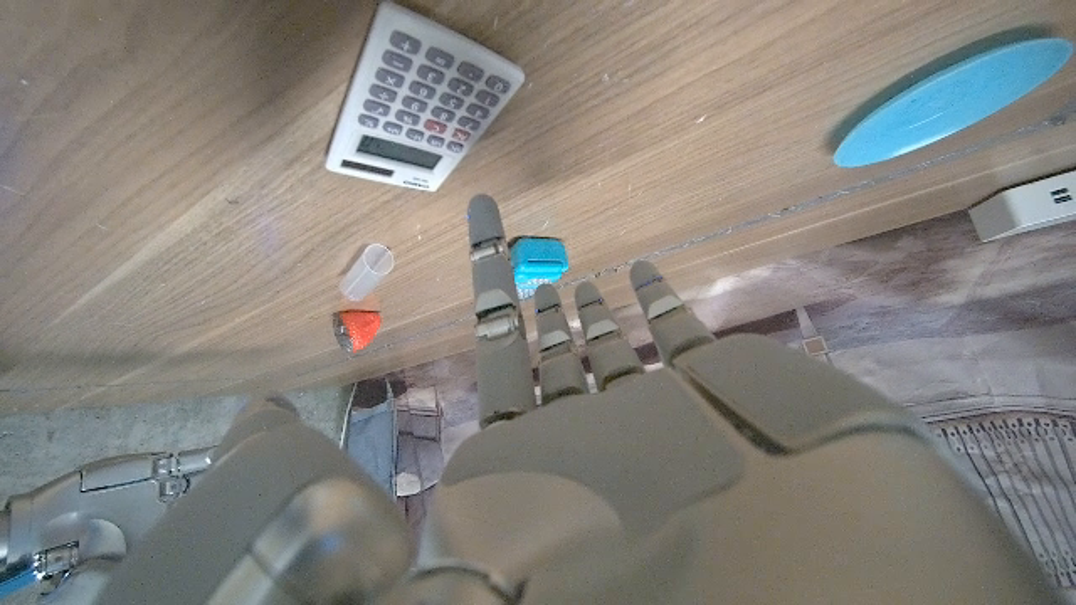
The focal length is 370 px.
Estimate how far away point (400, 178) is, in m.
0.19
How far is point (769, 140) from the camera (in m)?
0.24
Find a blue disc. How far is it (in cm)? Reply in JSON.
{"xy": [876, 143], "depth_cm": 24.6}
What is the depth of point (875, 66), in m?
0.19
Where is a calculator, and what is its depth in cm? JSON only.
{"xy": [434, 84], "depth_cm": 14.2}
